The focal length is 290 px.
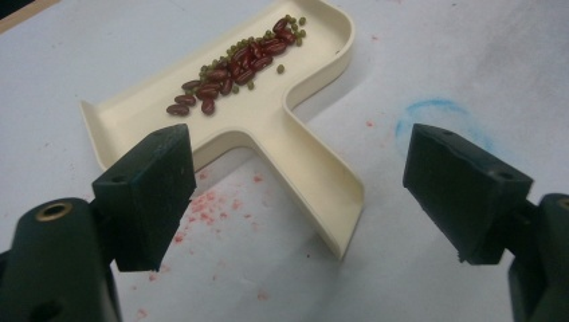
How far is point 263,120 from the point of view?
179 millimetres

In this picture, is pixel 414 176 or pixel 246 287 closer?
pixel 414 176

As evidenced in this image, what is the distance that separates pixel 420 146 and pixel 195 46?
0.652ft

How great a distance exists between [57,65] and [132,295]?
228 millimetres

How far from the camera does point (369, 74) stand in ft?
0.596

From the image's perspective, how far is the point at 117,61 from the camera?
24.2cm

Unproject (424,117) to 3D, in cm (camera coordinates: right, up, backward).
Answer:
(7.7, 2.4, -15.9)

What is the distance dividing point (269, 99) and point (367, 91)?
61 mm

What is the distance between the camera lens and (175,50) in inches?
9.19

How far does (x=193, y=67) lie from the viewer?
8.54 inches

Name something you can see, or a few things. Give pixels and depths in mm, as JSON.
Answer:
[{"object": "dustpan", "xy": [269, 114], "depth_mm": 180}]

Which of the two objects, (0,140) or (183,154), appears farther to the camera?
(0,140)

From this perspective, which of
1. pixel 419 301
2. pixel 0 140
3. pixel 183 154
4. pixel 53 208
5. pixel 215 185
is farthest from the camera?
pixel 0 140

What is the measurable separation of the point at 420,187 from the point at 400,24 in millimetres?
149

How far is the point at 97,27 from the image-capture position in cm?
27.5

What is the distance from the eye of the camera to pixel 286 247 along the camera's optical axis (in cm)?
13.8

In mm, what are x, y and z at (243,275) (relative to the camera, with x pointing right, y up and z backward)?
(-19, -53, -135)

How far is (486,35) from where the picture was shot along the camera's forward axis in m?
0.179
